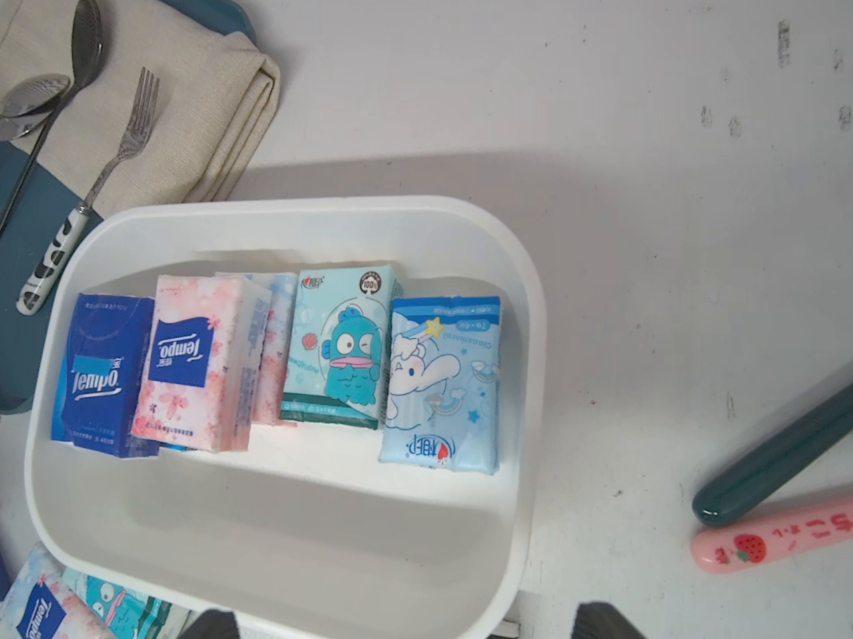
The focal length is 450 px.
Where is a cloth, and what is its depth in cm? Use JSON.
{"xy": [221, 83], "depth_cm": 26.9}
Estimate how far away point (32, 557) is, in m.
0.278
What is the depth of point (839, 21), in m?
0.199
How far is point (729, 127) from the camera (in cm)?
20.9
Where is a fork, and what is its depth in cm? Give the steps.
Location: (137, 133)
Endpoints: (30, 314), (158, 80)
Size in the image = sqrt((158 - 30)**2 + (314 - 80)**2) = 267 px
True size ~ 17.8 cm
Depth = focal length * true size / size in the image = 450 * 17.8 / 267 = 30.0 cm
